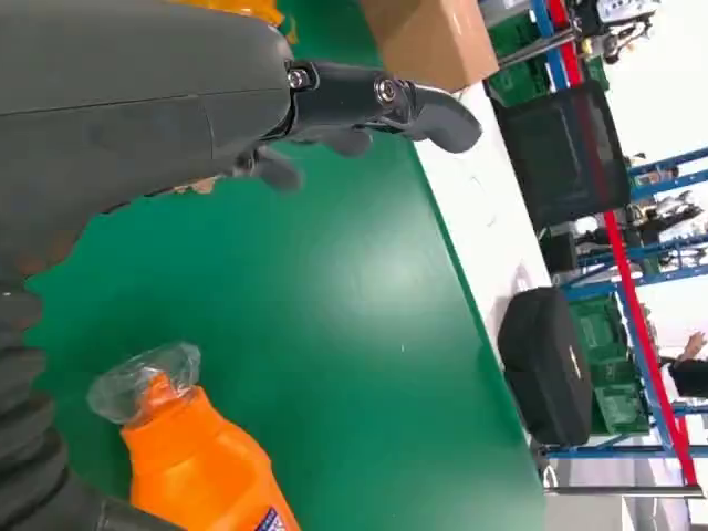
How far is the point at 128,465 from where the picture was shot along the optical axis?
26.7cm

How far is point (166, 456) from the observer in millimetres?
249

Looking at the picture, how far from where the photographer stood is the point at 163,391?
0.262 m

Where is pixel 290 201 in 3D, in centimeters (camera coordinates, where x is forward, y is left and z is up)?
(45.0, 6.0, 6.0)

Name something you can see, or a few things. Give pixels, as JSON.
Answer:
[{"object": "bottle", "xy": [201, 470]}]

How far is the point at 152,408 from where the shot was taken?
0.257m

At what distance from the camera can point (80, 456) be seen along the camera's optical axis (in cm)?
24.8

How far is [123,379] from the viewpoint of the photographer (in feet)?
0.850

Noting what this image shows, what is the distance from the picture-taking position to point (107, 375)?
0.264 meters

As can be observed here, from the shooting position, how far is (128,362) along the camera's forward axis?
0.907 ft
